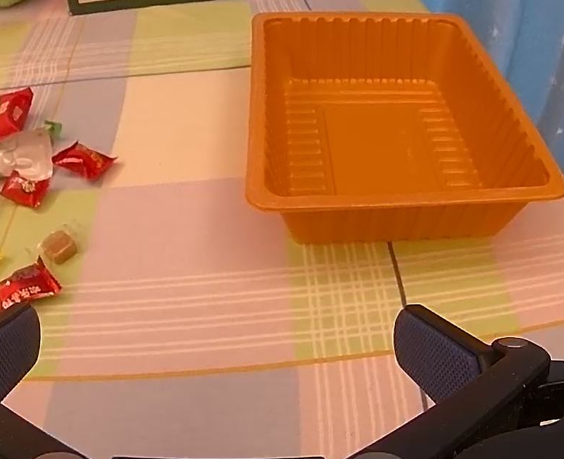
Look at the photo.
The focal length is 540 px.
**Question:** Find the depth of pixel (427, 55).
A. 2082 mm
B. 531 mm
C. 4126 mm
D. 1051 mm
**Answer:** B

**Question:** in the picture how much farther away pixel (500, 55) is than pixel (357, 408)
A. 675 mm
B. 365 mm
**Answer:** A

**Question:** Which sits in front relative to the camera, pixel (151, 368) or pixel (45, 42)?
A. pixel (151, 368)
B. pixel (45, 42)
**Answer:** A

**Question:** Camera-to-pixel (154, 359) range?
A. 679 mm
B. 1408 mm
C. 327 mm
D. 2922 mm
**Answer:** C

